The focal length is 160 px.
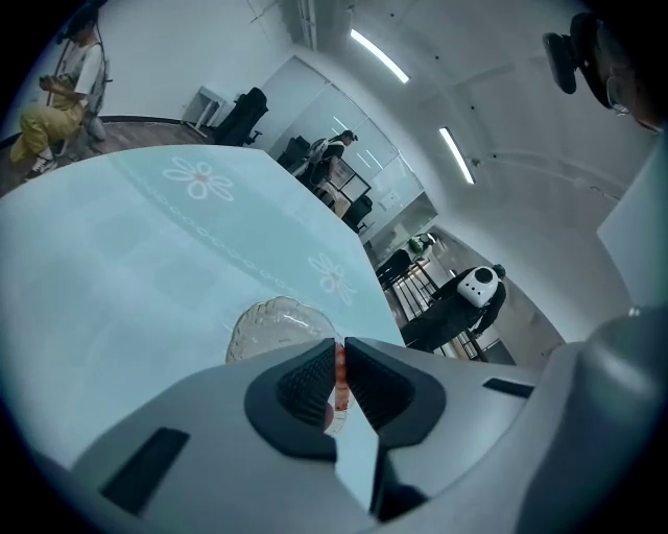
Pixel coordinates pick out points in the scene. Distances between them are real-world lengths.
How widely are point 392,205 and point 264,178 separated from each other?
12.751ft

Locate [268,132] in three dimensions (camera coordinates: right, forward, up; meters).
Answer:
(-1.363, 2.563, 2.689)

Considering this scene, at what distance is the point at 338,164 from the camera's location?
2.624 m

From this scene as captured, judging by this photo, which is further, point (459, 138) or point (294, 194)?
point (459, 138)

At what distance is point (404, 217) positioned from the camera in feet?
14.404

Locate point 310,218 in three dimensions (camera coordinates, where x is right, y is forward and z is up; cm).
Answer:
(-8.9, 55.8, 16.2)

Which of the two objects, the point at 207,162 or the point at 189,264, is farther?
the point at 207,162

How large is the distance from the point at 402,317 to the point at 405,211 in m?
3.003

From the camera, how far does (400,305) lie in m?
3.382

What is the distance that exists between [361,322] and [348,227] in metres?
0.743

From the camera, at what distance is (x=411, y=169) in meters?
3.258

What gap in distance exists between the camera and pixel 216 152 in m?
0.347

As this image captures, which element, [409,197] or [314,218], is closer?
[314,218]

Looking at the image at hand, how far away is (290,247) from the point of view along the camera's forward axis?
1.102 feet

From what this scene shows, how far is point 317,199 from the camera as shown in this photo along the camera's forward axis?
87.5 cm

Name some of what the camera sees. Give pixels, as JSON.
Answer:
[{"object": "shrimp", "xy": [340, 379]}]

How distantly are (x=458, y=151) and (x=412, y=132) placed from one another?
1340mm

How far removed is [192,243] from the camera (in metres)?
0.162
